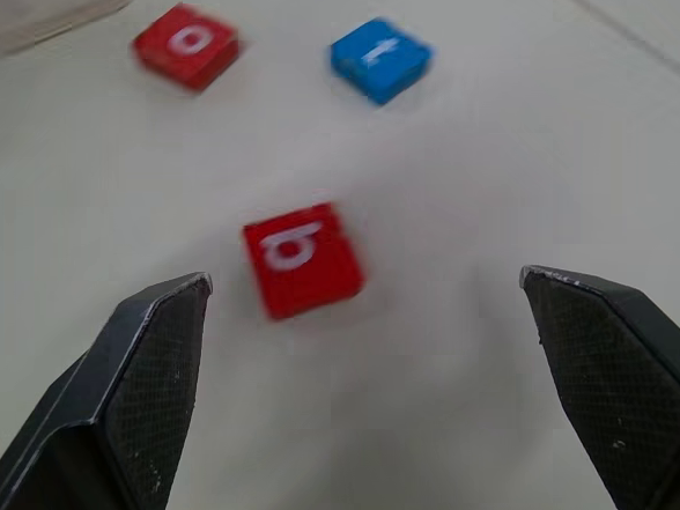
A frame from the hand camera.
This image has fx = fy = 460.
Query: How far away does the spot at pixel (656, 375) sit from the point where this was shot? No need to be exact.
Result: around 6 centimetres
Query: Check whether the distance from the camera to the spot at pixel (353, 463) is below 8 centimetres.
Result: no
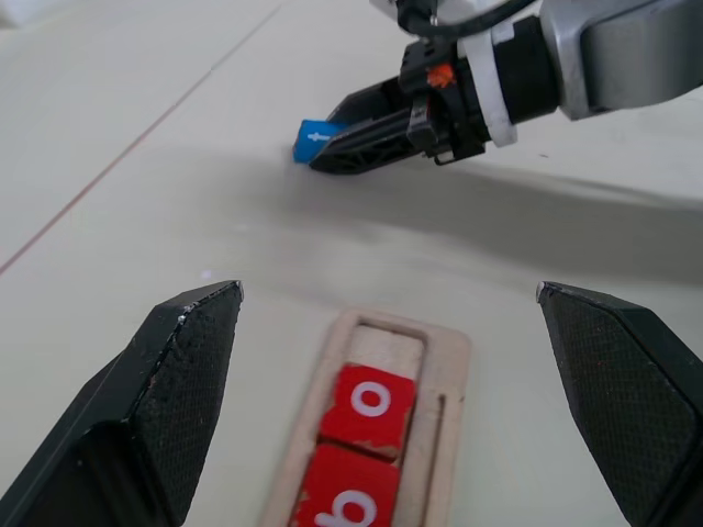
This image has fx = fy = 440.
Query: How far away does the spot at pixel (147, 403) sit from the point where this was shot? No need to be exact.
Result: around 6 centimetres
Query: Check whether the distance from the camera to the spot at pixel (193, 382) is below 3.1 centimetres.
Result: no
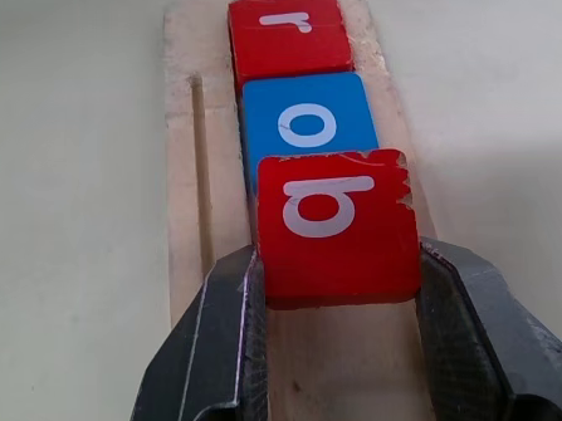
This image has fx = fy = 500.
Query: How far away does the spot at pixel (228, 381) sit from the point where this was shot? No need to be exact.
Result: around 6 centimetres
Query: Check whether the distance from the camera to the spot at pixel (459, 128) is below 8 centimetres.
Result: no
